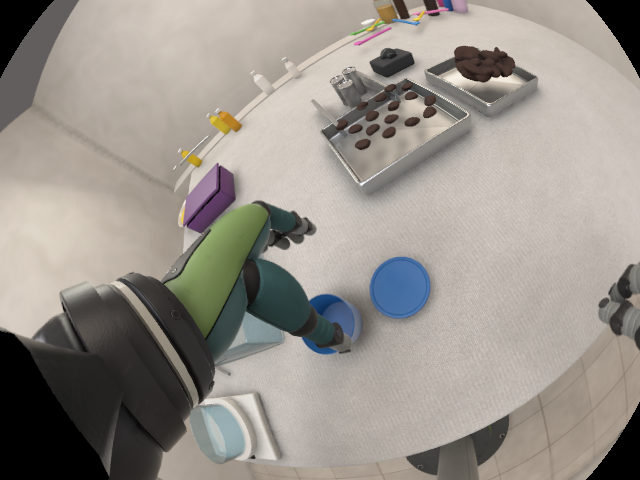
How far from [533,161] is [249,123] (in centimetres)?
107.9

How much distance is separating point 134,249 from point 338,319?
1865mm

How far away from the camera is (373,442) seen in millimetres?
251

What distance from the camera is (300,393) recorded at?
35.3 cm

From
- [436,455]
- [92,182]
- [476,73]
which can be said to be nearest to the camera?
[476,73]

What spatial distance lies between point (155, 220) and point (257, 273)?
7.402ft

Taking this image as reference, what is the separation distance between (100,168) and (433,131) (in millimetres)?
2534

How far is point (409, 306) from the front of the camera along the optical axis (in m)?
0.31

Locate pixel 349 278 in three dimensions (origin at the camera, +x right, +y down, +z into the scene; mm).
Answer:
(55, 71, 393)

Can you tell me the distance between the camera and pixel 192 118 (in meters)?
1.57

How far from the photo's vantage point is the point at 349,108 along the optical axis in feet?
1.86

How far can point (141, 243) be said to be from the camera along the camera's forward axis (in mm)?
1435

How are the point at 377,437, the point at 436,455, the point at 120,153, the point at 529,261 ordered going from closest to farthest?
the point at 529,261
the point at 377,437
the point at 436,455
the point at 120,153

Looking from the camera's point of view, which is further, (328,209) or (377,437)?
(328,209)

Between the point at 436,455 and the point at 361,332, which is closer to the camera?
the point at 361,332

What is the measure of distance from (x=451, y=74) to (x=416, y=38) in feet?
1.28

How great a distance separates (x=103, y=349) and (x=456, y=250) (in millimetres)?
395

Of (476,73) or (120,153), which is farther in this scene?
(120,153)

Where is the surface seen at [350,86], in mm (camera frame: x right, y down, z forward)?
(80, -401, 462)

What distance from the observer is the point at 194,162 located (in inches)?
40.34

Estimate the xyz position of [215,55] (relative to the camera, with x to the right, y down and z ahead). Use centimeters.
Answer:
(-87.5, -154.4, 118.7)

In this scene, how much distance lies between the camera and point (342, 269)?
406mm

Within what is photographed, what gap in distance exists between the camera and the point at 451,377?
242 millimetres
